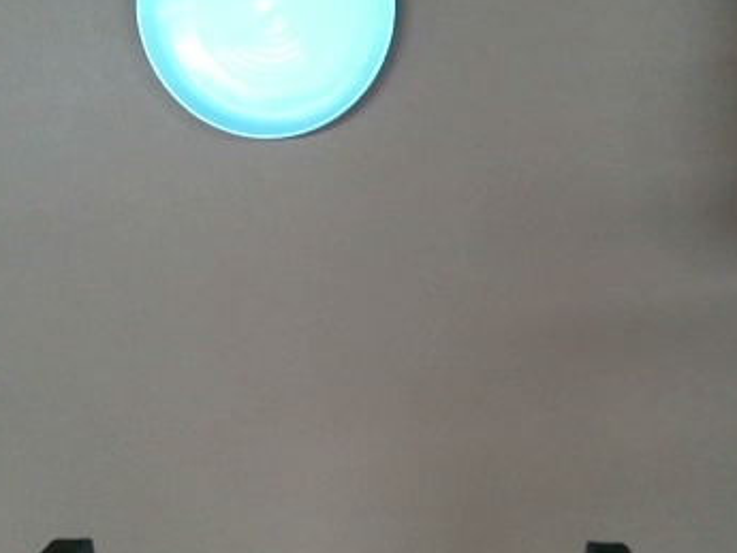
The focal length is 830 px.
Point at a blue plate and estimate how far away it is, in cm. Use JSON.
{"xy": [265, 3], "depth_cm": 59.6}
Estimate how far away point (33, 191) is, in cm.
63.6
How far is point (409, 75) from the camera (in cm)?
60.9
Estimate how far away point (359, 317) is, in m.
0.646
